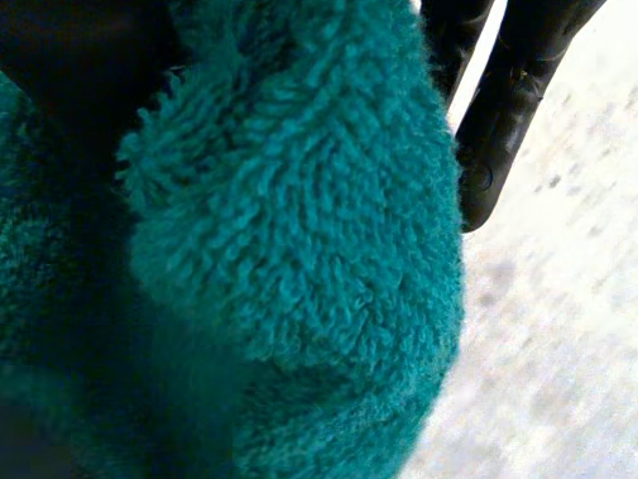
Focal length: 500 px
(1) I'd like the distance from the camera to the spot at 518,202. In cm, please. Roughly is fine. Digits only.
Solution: 51
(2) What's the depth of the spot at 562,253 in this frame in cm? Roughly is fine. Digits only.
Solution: 50
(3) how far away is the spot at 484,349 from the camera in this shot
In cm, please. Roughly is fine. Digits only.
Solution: 49
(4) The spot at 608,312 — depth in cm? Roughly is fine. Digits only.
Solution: 49
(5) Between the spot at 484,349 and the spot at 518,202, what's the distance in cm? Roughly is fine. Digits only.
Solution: 15
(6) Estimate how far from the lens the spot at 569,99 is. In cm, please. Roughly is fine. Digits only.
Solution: 53
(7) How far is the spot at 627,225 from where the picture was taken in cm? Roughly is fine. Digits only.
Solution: 50
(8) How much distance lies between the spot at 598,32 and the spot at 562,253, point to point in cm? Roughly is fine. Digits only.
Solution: 25
